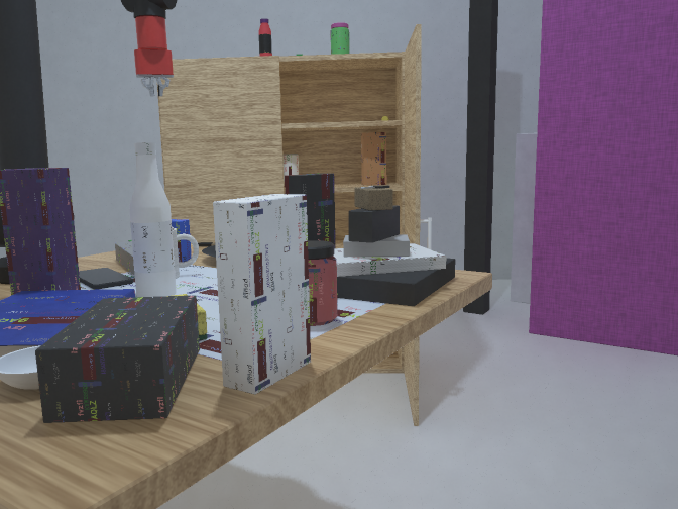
The distance from the camera to the phone located at [103, 278] is ninety-six centimetres.
The distance from the camera to the bottle located at [151, 228] is eighty-three centimetres.
The distance from the camera to the box located at [38, 228] is eighty centimetres.
The distance from the camera to the surface at [587, 162] is two hundred thirty-six centimetres.
The distance from the camera to the surface at [493, 63] is two hundred seventy-two centimetres.
The distance from the camera to the surface at [198, 375] is fifty-five centimetres.
